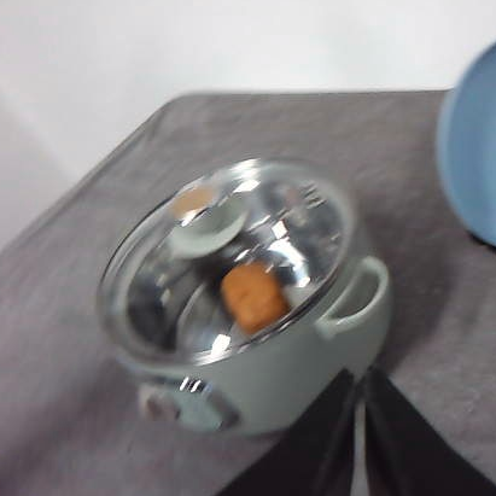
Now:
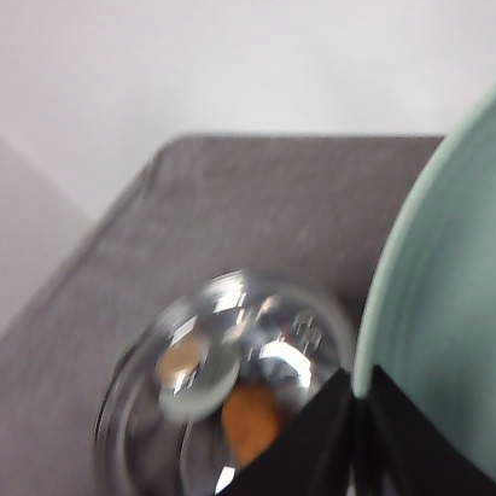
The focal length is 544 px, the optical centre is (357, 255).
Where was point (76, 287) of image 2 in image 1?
[73, 216]
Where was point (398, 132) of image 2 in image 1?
[396, 87]
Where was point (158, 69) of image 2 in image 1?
[171, 22]
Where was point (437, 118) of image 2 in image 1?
[433, 72]
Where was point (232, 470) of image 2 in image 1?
[226, 345]
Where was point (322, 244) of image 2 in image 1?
hidden
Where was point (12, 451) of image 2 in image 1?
out of view
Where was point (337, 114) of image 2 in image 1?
[339, 68]
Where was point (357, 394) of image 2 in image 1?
on the gripper
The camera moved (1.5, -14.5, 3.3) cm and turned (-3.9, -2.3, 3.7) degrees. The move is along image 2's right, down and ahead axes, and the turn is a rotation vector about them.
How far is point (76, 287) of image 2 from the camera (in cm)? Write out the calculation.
In image 1: (73, 216)
Lens distortion: small
Without the rotation = (73, 216) rotated by (3.9, 2.3, -3.7) degrees = (96, 197)
Parallax in y = 197 - 287 = -90 px
Pixels from centre = 197 - 255 = -58 px
Depth = (focal length * move down - pixels from centre * move ahead) / parallax = (544 * (-14.5) - (-58) * 3.3) / (-90) = (-7888 - (-191.4)) / (-90) = -7696.6 / (-90) = 85.5 cm
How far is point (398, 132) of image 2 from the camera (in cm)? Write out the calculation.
In image 1: (396, 87)
Lens distortion: small
Without the rotation = (396, 87) rotated by (3.9, 2.3, -3.7) degrees = (407, 42)
Parallax in y = 42 - 132 = -90 px
Pixels from centre = 42 - 255 = -213 px
Depth = (focal length * move down - pixels from centre * move ahead) / parallax = (544 * (-14.5) - (-213) * 3.3) / (-90) = (-7888 - (-702.9)) / (-90) = -7185.1 / (-90) = 79.8 cm
